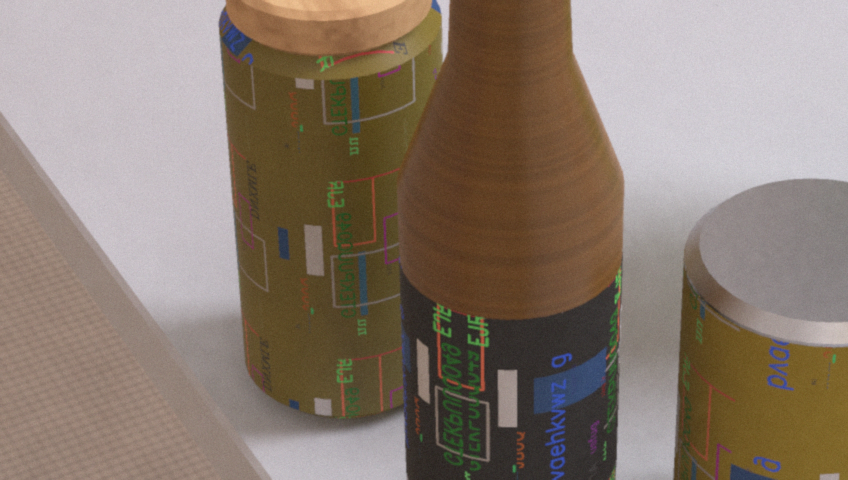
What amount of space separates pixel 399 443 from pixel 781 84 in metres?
0.247

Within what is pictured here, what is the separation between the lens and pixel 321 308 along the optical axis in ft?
2.582

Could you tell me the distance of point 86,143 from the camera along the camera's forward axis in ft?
3.114

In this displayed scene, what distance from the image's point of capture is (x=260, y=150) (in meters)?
0.762

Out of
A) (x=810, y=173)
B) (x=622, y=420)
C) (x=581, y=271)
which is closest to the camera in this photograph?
(x=581, y=271)

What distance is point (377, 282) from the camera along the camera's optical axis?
784mm

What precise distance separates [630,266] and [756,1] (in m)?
0.183

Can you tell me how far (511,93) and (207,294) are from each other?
0.826 ft

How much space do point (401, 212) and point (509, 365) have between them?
0.049 m

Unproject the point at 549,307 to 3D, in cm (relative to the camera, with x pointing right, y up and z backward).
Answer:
(3.2, -1.7, -67.2)

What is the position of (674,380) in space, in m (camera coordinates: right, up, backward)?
(0.080, -0.045, -0.832)

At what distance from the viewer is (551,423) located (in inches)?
27.37

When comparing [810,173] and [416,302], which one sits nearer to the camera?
[416,302]

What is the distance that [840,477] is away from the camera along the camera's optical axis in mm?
703

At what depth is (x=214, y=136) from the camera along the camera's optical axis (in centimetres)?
95.1

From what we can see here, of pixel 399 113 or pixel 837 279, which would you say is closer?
pixel 837 279

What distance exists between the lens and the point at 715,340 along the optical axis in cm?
69.4

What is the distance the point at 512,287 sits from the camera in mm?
666

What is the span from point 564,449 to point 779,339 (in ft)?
0.221

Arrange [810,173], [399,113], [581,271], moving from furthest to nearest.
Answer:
1. [810,173]
2. [399,113]
3. [581,271]

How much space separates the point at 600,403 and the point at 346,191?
0.108 meters

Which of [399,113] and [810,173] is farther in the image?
[810,173]

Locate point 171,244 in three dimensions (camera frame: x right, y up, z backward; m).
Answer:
(-0.087, -0.002, -0.897)
